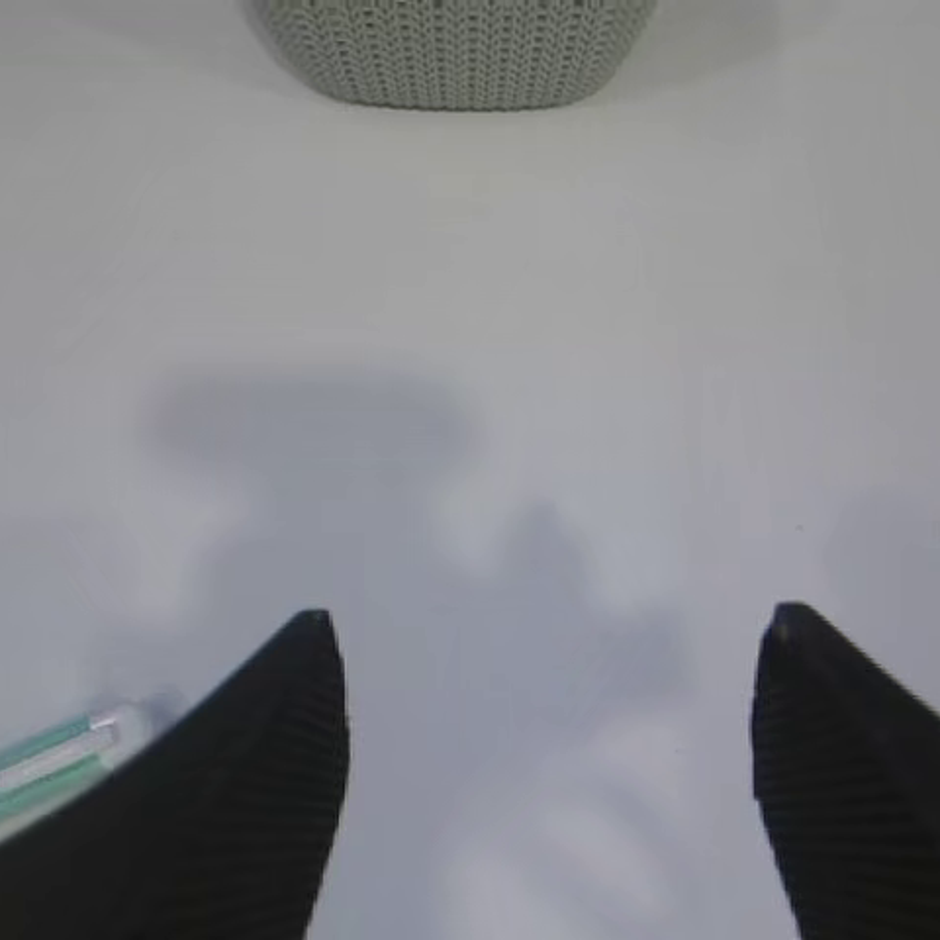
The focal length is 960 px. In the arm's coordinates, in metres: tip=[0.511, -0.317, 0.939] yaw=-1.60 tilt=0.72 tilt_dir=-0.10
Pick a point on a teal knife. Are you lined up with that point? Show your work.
Teal knife: pixel (14, 784)
Spot straight below the gripper: (499, 685)
Error right in the image ≈ -0.121 m
Error up in the image ≈ -0.023 m
Image right, in the arm's axes = (cos(yaw), sin(yaw)) = (cos(-1.60), sin(-1.60)) = (-0.029, -1.000)
Image up, in the arm's axes = (-sin(yaw), cos(yaw)) = (1.000, -0.029)
Move = error right × image right + error up × image up = -0.121 × (-0.029, -1.000) + (-0.023) × (1.000, -0.029) = (-0.019, 0.122) m
Target = tip + move = (0.511, -0.317) + (-0.019, 0.122) = (0.492, -0.195) m
Length of the move = √((-0.019)² + 0.122²) = 0.123 m
Lined up (within 0.02 m)? 0.123 ≥ 0.02, so no
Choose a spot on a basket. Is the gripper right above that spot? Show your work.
Basket: pixel (445, 51)
Spot straight below the gripper: (499, 685)
Error right in the image ≈ -0.019 m
Error up in the image ≈ 0.198 m
Image right, in the arm's axes = (cos(yaw), sin(yaw)) = (cos(-1.60), sin(-1.60)) = (-0.029, -1.000)
Image up, in the arm's axes = (-sin(yaw), cos(yaw)) = (1.000, -0.029)
Move = error right × image right + error up × image up = -0.019 × (-0.029, -1.000) + 0.198 × (1.000, -0.029) = (0.199, 0.013) m
Target = tip + move = (0.511, -0.317) + (0.199, 0.013) = (0.710, -0.304) m
Length of the move = √(0.199² + 0.013²) = 0.199 m
Lined up (within 0.02 m)? 0.199 ≥ 0.02, so no
